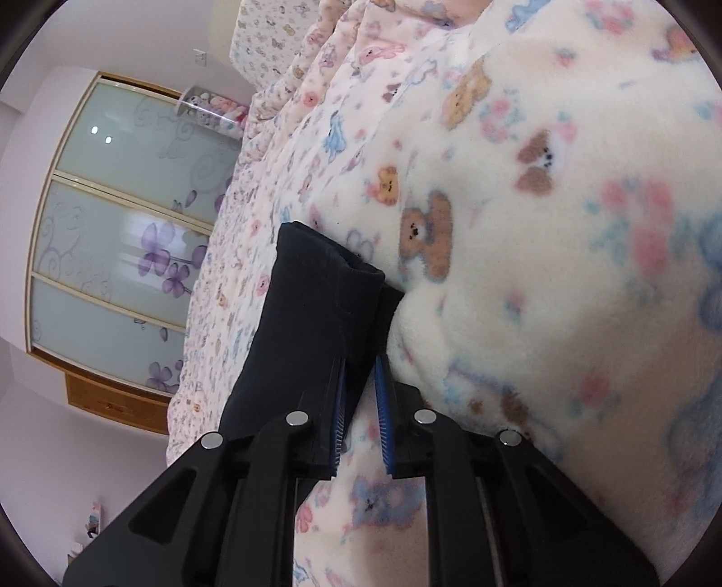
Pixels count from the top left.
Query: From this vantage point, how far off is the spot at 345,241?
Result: Its depth is about 17.2 cm.
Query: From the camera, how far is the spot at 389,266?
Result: Somewhere near 13.7 cm.
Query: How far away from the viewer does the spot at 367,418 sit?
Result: I'd estimate 12.6 cm.
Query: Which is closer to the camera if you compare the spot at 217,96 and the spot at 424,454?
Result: The spot at 424,454 is nearer.
